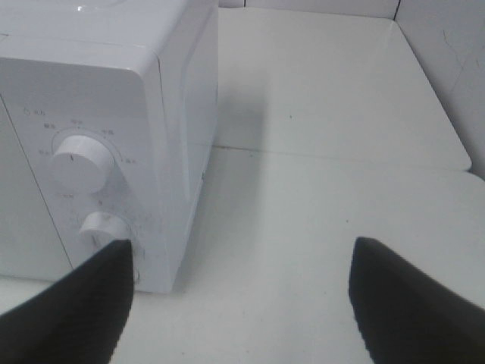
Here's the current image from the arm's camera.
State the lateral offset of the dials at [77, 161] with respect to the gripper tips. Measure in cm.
10.5 cm to the left

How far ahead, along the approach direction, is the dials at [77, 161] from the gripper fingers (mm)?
135 mm

